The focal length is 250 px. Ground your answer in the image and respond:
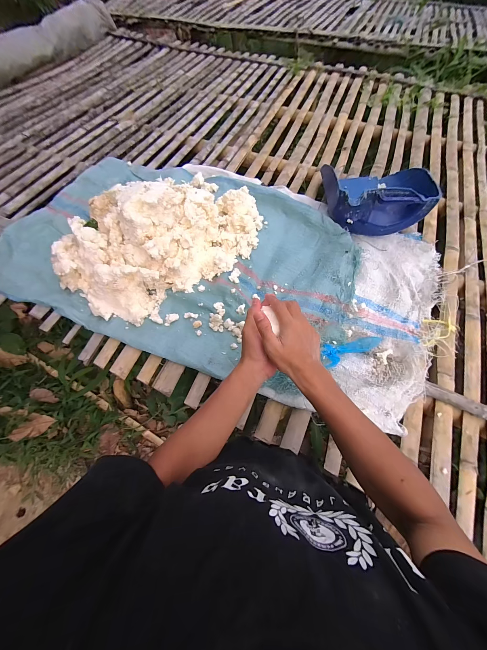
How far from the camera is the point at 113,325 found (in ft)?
2.16

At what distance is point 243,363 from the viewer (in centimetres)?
41.3

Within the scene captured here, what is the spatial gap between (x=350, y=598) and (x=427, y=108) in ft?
5.55

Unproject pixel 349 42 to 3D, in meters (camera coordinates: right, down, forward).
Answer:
(0.658, -1.746, 1.528)

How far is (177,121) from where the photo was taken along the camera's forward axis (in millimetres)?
1132

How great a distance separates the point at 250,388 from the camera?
41.3cm

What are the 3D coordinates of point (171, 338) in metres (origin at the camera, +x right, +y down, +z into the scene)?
(-0.185, 0.036, 0.638)

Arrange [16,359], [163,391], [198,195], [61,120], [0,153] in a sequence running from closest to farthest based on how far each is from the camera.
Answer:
[163,391] → [198,195] → [0,153] → [61,120] → [16,359]

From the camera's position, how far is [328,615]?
15.1cm

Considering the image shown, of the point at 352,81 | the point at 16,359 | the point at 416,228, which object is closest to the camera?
the point at 416,228

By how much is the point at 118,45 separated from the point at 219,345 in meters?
2.03

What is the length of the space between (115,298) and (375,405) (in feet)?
2.23

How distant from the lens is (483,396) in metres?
0.58

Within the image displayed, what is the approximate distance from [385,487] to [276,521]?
185mm

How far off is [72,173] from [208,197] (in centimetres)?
63.9

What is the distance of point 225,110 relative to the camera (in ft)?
3.81

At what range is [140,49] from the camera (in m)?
1.46

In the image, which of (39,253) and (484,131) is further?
(484,131)

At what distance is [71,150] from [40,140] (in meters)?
0.17

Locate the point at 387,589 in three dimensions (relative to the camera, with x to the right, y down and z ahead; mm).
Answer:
(106, 195, 182)

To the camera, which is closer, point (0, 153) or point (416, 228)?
point (416, 228)

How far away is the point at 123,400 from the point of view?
53.78 inches

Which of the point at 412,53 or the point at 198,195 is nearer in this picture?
the point at 198,195
